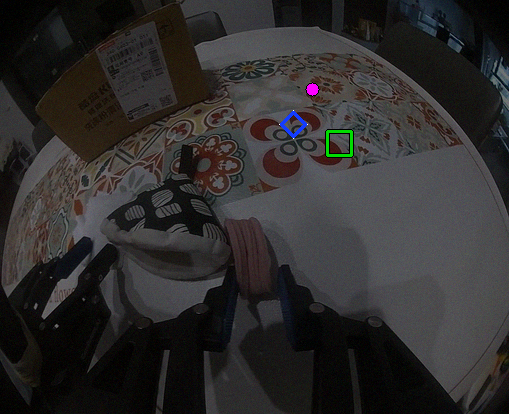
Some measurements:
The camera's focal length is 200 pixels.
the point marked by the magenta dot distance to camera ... 21 cm
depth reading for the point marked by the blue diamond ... 19 cm
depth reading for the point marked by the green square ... 17 cm
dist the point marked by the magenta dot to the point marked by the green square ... 11 cm
